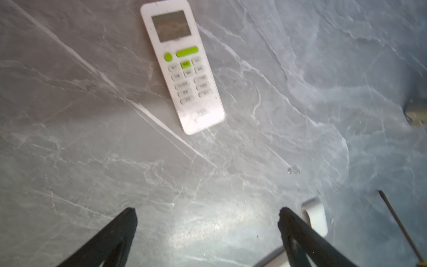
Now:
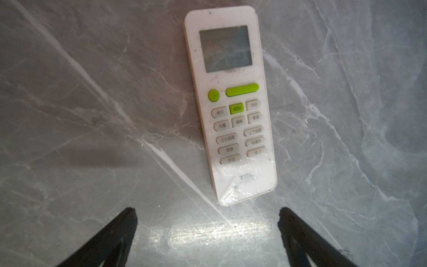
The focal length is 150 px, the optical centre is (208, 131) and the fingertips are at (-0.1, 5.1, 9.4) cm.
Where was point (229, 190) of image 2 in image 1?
[191, 122]
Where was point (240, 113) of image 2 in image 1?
[188, 67]
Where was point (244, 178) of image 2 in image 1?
[200, 112]
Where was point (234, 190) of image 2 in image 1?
[194, 122]
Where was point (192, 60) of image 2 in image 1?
[149, 36]
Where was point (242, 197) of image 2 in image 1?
[201, 126]
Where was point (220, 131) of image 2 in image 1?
[177, 81]
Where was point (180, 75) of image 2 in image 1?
[144, 50]
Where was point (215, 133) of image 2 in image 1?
[173, 82]
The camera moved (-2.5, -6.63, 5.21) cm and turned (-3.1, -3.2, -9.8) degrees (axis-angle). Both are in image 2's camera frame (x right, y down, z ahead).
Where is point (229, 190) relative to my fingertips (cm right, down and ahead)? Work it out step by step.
In image 1: (191, 122)
Lens distortion: small
Corrected for the turn = (191, 122) rotated by (3.1, 3.2, 9.8) degrees = (202, 112)
Shift in y = 112 - 190 = -78 px
Pixels from centre = 112 - 131 = -19 px
Depth = (focal length × move down - pixels from centre × move ahead) / shift = (150 × (-6.63) - (-19) × 5.21) / (-78) = (-994.5 - (-98.99)) / (-78) = -895.51 / (-78) = 11.5 cm
Right of the camera ≈ 1.6 cm
Down from the camera ≈ 4.2 cm
Offset = (right, down, depth) - fingertips = (1.6, 4.2, 11.5) - (-0.1, 5.1, 9.4) = (1.7, -0.9, 2.1) cm
Between the fingers? no
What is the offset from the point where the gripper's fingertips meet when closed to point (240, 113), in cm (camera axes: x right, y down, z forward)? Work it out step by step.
In image 1: (188, 67)
Lens distortion: small, but non-square pixels can throw off triangulation
Depth by eye ≈ 11.7 cm
Right of the camera = (x - centre x) × depth / focal length = (240 - 208) × 11.7 / 150 = 2.5 cm
Down from the camera = (y - centre y) × depth / focal length = (113 - 131) × 11.7 / 150 = -1.4 cm
Offset = (right, down, depth) - fingertips = (2.5, -1.4, 11.7) - (-0.1, 5.1, 9.4) = (2.6, -6.5, 2.3) cm
Between the fingers? no
